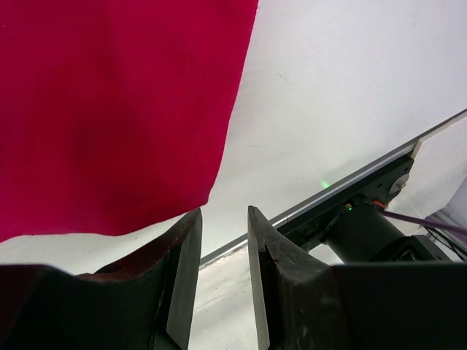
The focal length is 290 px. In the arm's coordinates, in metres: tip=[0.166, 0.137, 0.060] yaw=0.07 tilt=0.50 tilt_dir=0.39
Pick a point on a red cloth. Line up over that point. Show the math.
Red cloth: pixel (119, 87)
Where the gripper would land: (198, 174)
Offset right in the picture ≈ -0.031 m
Offset up in the picture ≈ 0.062 m
Picture right, in the arm's axes = (cos(yaw), sin(yaw)) = (cos(0.07), sin(0.07)) = (0.998, 0.070)
Picture up, in the arm's axes = (-sin(yaw), cos(yaw)) = (-0.070, 0.998)
Move = offset right × picture right + offset up × picture up = -0.031 × (0.998, 0.070) + 0.062 × (-0.070, 0.998) = (-0.035, 0.060) m
Goal = tip + move = (0.166, 0.137) + (-0.035, 0.060) = (0.131, 0.197) m
Length of the move = √((-0.035)² + 0.060²) = 0.069 m
Lined up to begin with (within 0.02 m)? 0.069 ≥ 0.02, so no
